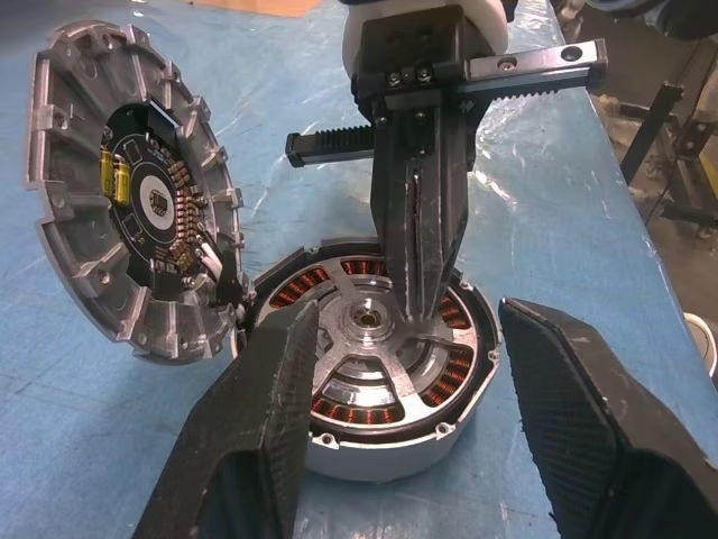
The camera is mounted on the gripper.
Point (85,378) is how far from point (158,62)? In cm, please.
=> 11.9 cm.
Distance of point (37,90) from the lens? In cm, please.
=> 8.8 cm.
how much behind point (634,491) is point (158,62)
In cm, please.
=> 6.9 cm.
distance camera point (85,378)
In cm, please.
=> 16.7 cm.
